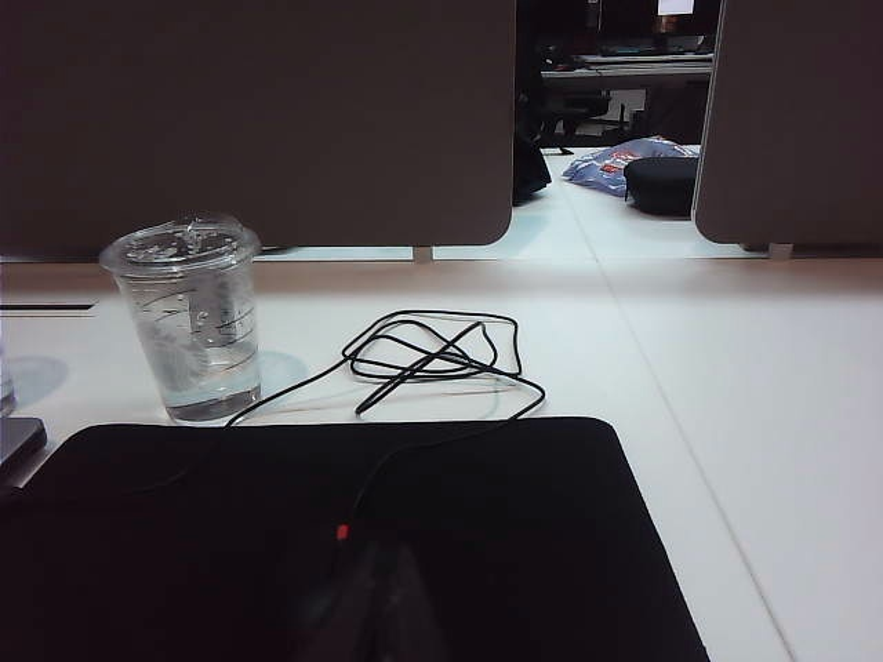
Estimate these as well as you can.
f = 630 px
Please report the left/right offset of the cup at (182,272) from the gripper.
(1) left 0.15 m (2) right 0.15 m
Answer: 1
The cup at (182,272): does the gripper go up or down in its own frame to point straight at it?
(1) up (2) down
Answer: 2
